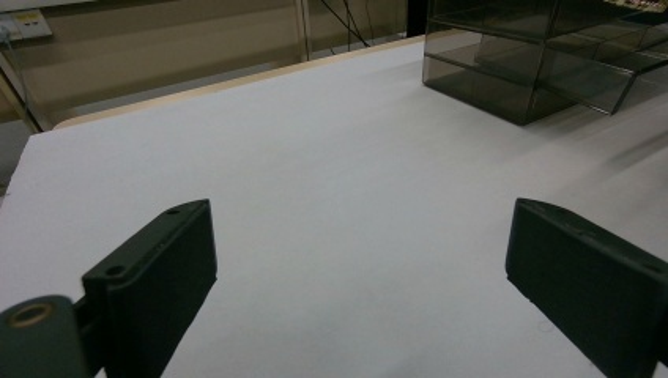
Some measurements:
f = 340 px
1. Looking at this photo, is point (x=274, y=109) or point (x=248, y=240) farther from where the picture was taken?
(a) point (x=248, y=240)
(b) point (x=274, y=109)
b
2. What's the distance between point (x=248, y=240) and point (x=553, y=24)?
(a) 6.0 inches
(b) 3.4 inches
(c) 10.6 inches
c
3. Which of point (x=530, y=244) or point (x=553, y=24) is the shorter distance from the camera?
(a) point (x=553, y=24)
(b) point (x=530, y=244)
b
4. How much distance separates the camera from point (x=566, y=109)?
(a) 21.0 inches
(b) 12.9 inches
b
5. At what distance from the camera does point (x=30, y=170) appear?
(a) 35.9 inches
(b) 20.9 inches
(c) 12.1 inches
c
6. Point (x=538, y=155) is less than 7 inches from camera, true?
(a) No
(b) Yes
a
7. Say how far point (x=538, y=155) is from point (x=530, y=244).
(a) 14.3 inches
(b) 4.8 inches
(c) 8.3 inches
c
